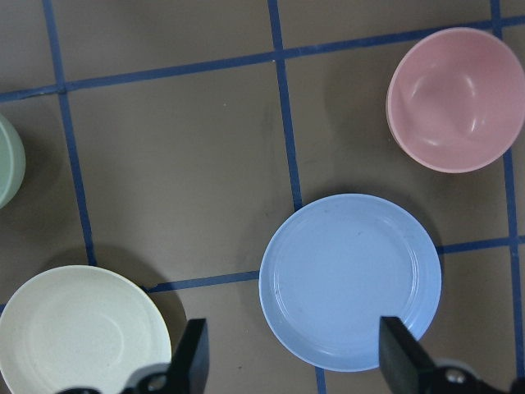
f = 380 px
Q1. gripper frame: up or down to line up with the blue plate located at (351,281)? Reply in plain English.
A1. In the gripper's frame, pointing straight at the blue plate located at (351,281) requires the gripper to move down.

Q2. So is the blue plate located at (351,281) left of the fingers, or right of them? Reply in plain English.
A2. In this image, the blue plate located at (351,281) sits on the gripper's right.

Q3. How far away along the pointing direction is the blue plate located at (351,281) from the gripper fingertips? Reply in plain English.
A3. Ignoring sideways offset, the blue plate located at (351,281) is ahead of the fingertips along the gripper's axis by 0.294 m.

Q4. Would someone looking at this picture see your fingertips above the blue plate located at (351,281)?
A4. No.

